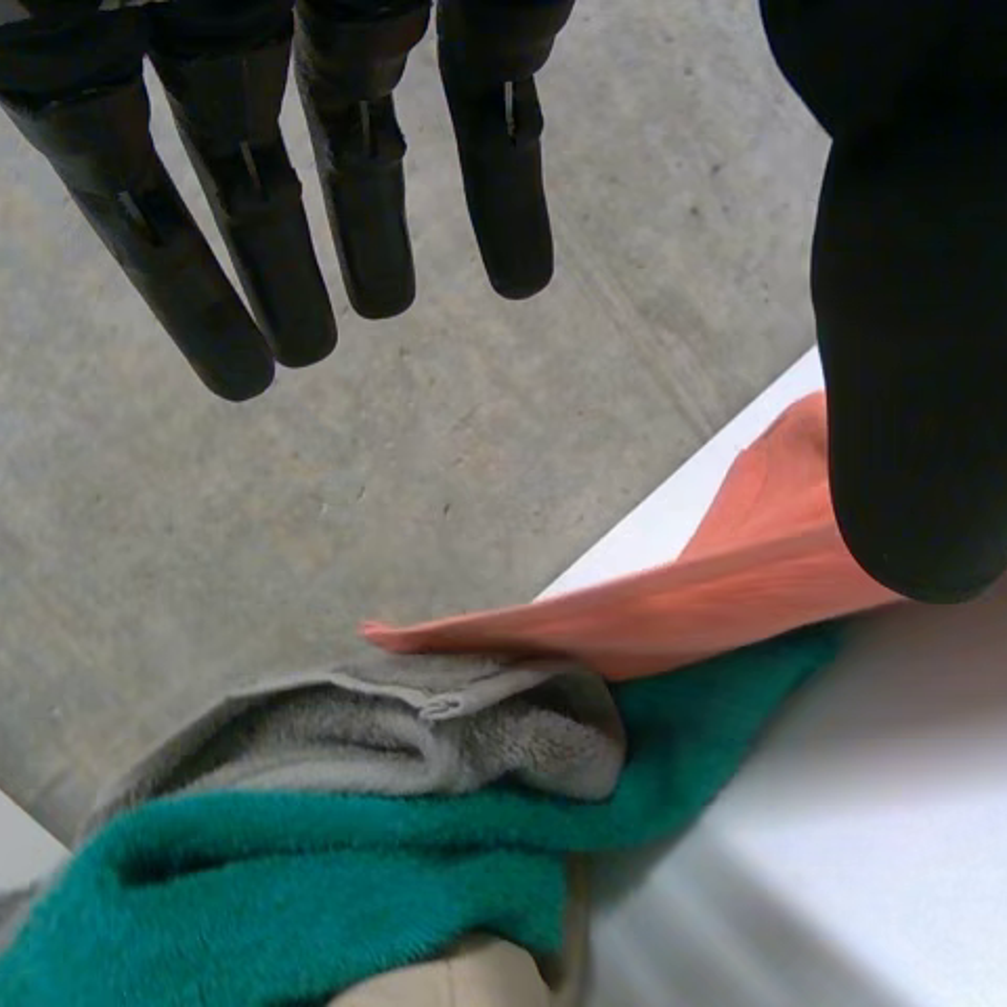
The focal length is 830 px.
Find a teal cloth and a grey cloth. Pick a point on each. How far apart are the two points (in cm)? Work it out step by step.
Teal cloth: at (208, 901), depth ≈ 22.7 cm
Grey cloth: at (399, 724), depth ≈ 28.4 cm
Offset in the image plane ≈ 5.8 cm
Depth offset = 28.4 - 22.7 = 5.7 cm
Distance = √(offset in the image plane² + depth offset²) = √(5.8² + 5.7²) = 8.1 cm
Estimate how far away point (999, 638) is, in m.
0.289
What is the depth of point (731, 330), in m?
0.682
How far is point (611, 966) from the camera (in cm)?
29.0
